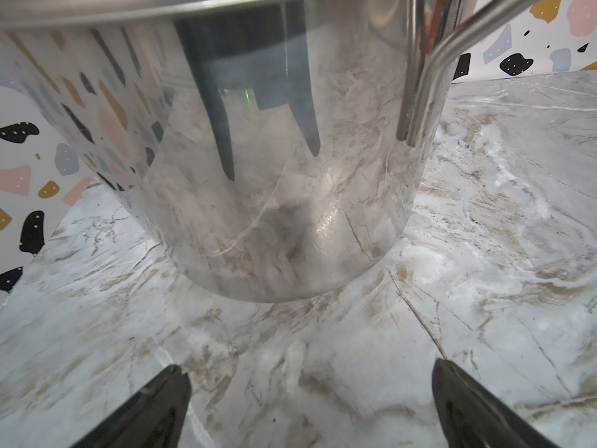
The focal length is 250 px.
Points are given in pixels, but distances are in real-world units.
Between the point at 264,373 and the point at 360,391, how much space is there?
0.205ft

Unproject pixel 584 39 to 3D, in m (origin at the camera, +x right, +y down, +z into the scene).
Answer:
(0.422, -0.254, 0.357)

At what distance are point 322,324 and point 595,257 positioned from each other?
219 millimetres

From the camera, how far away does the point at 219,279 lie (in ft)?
0.609

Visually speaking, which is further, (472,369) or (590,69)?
(590,69)

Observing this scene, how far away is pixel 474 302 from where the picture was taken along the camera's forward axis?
174 millimetres

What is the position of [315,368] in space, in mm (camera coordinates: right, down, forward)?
(12, 89, 161)

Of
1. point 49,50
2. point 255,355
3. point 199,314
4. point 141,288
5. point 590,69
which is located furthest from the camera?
point 590,69

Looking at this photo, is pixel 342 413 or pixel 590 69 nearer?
pixel 342 413

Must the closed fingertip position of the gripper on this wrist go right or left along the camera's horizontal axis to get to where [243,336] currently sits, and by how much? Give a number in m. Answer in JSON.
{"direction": "left", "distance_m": 0.044}

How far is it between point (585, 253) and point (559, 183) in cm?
7.8

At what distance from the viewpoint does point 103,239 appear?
0.256 meters

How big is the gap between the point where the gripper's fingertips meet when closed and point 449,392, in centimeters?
4.7

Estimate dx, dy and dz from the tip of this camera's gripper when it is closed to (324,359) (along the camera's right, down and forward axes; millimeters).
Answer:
(12, 31, 71)

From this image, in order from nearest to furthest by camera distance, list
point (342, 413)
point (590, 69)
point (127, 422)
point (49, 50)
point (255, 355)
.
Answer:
point (127, 422), point (49, 50), point (342, 413), point (255, 355), point (590, 69)

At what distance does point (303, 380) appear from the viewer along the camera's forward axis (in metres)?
0.158

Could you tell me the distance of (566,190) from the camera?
22.5 cm

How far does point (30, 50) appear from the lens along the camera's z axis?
9.2 centimetres

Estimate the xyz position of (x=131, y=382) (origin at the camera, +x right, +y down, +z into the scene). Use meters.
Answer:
(-0.112, 0.100, 0.171)

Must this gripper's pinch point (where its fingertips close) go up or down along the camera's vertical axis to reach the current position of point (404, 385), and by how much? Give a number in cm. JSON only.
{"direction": "down", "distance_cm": 4.0}

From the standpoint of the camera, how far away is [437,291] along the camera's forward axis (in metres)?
0.182

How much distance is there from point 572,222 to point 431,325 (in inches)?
6.39

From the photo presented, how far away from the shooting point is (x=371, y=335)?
17.0cm

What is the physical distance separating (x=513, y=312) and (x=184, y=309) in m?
0.243

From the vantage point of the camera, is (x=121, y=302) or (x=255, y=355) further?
(x=121, y=302)

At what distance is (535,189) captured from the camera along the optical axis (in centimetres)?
23.1

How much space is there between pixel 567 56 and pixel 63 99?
604 millimetres
